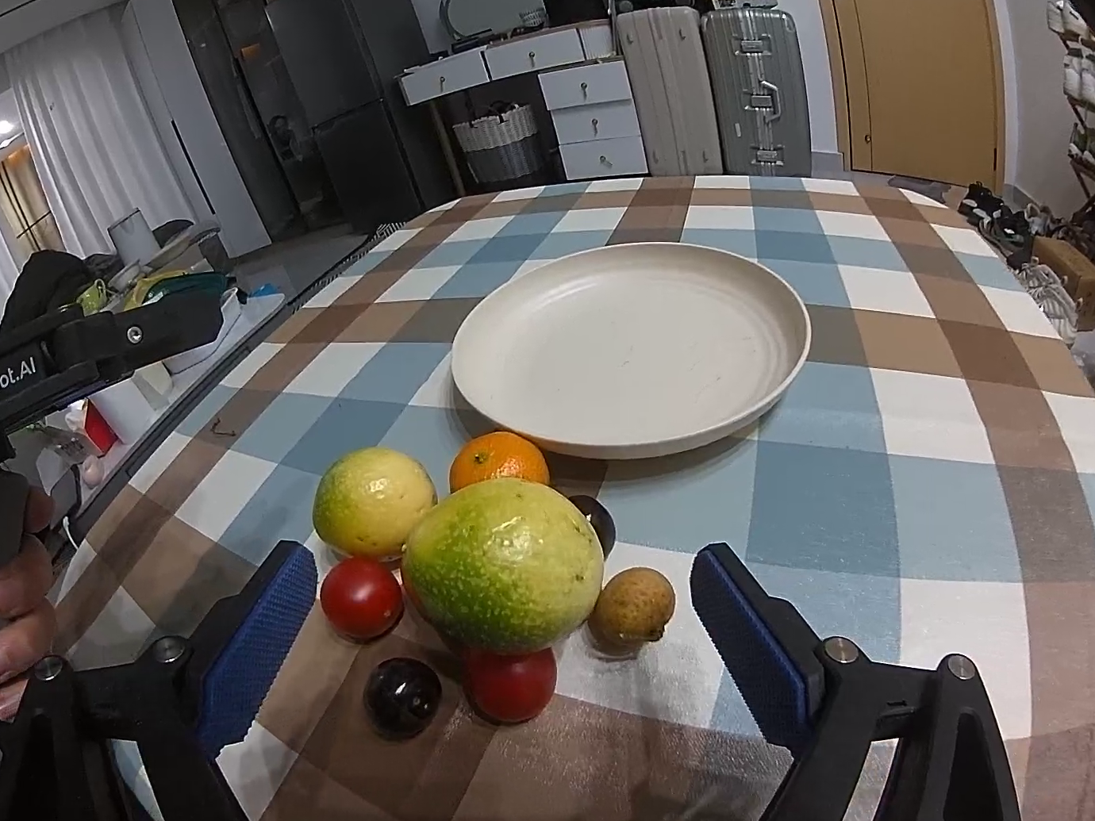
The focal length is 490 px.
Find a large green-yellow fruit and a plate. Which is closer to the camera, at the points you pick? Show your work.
Large green-yellow fruit: at (504, 567), depth ≈ 11.2 cm
Plate: at (628, 349), depth ≈ 26.9 cm
Depths: 11.2 < 26.9
Answer: large green-yellow fruit
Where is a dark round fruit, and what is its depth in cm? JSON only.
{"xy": [402, 688], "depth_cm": 13.7}
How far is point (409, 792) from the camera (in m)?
0.125
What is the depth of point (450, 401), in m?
0.282
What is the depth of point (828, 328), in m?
0.243
